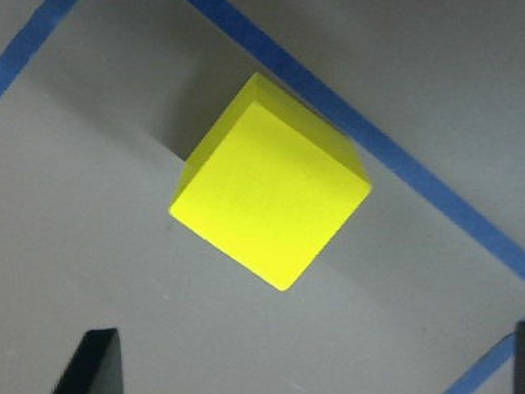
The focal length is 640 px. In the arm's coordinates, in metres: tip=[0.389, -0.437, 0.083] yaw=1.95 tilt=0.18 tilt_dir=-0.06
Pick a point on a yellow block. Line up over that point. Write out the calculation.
Yellow block: at (273, 181)
Where the gripper would land: (312, 256)
Error right in the picture ≈ -0.012 m
Error up in the picture ≈ 0.025 m
Picture right, in the arm's axes = (cos(yaw), sin(yaw)) = (cos(1.95), sin(1.95)) = (-0.370, 0.929)
Picture up, in the arm's axes = (-sin(yaw), cos(yaw)) = (-0.929, -0.370)
Move = error right × picture right + error up × picture up = -0.012 × (-0.370, 0.929) + 0.025 × (-0.929, -0.370) = (-0.019, -0.020) m
Goal = tip + move = (0.389, -0.437) + (-0.019, -0.020) = (0.370, -0.457) m
Distance to move = √((-0.019)² + (-0.020)²) = 0.028 m
Lined up before the move (within 0.02 m)? 0.028 ≥ 0.02, so no
